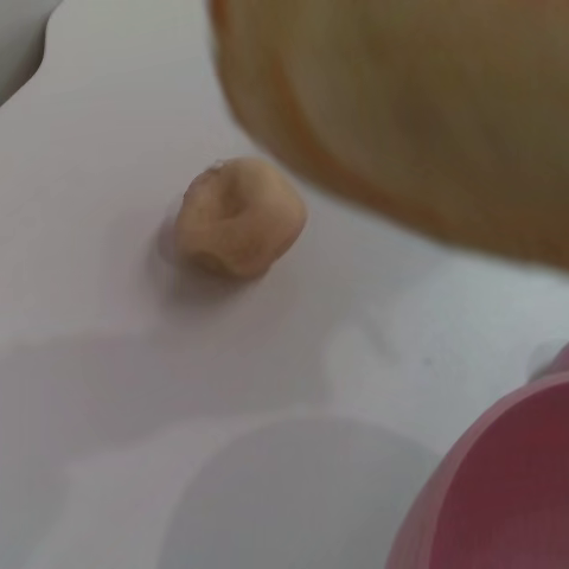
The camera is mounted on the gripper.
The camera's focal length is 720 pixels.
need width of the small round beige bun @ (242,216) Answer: That'd be about 5.6 cm.
